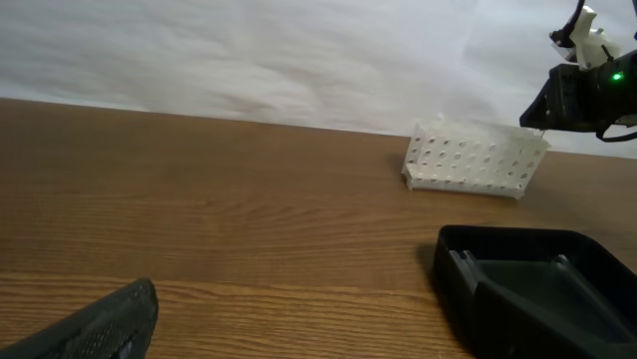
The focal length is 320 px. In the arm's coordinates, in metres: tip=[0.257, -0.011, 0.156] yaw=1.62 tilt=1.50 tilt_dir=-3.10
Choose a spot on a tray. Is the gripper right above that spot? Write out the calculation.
Tray: at (537, 289)
Spot straight below the gripper: below the picture
Error right in the picture ≈ 0.251 m
Error up in the picture ≈ 0.169 m
Picture right, in the arm's axes = (cos(yaw), sin(yaw)) = (cos(1.62), sin(1.62)) = (-0.049, 0.999)
Picture up, in the arm's axes = (-sin(yaw), cos(yaw)) = (-0.999, -0.049)
Move = error right × picture right + error up × picture up = 0.251 × (-0.049, 0.999) + 0.169 × (-0.999, -0.049) = (-0.181, 0.242) m
New position = tip + move = (0.257, -0.011) + (-0.181, 0.242) = (0.076, 0.231) m
Distance to move = √((-0.181)² + 0.242²) = 0.302 m
Lined up (within 0.02 m)? 0.302 ≥ 0.02, so no
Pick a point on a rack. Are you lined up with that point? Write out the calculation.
Rack: at (476, 160)
Spot straight below the gripper: below the picture
Error right in the picture ≈ 0.242 m
Error up in the picture ≈ 0.356 m
Picture right, in the arm's axes = (cos(yaw), sin(yaw)) = (cos(1.62), sin(1.62)) = (-0.049, 0.999)
Picture up, in the arm's axes = (-sin(yaw), cos(yaw)) = (-0.999, -0.049)
Move = error right × picture right + error up × picture up = 0.242 × (-0.049, 0.999) + 0.356 × (-0.999, -0.049) = (-0.368, 0.224) m
New position = tip + move = (0.257, -0.011) + (-0.368, 0.224) = (-0.111, 0.213) m
Distance to move = √((-0.368)² + 0.224²) = 0.431 m
Lined up (within 0.02 m)? 0.431 ≥ 0.02, so no
